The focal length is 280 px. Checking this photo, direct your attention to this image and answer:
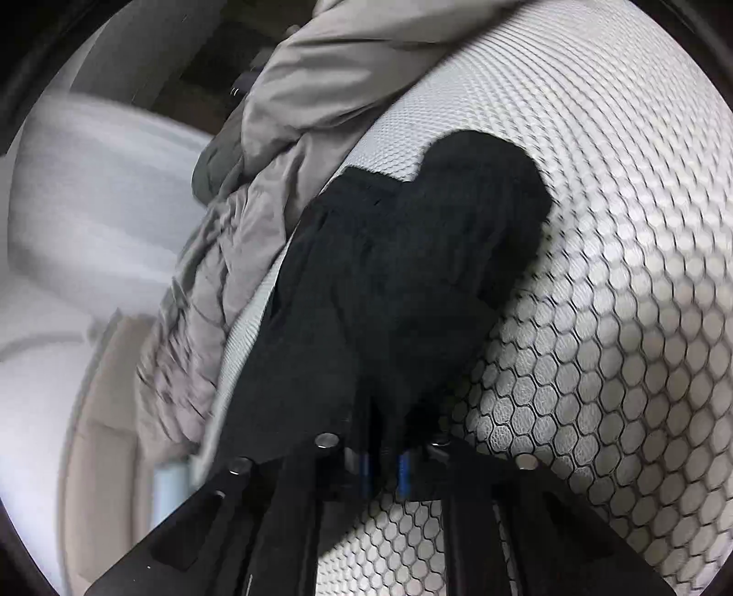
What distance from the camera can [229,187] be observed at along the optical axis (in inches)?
19.46

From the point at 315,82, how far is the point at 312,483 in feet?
1.36

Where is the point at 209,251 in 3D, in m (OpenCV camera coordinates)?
(-0.407, -0.155, 0.591)

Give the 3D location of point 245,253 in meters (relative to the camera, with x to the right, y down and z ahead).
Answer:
(-0.255, -0.121, 0.498)

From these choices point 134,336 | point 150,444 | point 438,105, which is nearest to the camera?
point 438,105

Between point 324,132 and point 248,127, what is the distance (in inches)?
6.04

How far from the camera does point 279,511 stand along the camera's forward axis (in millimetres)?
53

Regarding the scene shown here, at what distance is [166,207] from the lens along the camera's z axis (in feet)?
4.46

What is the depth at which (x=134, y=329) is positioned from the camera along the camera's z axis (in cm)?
155.2

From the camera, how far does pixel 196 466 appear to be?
2.300 feet

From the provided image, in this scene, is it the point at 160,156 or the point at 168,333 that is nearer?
the point at 168,333

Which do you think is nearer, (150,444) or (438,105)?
(438,105)

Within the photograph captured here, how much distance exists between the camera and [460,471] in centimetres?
6.8

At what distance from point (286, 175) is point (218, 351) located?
0.47m

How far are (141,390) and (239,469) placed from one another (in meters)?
1.15

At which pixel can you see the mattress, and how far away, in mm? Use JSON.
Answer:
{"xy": [595, 321], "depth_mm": 70}

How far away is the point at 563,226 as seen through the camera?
0.09 m

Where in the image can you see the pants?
(390, 274)

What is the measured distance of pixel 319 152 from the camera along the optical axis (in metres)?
0.37
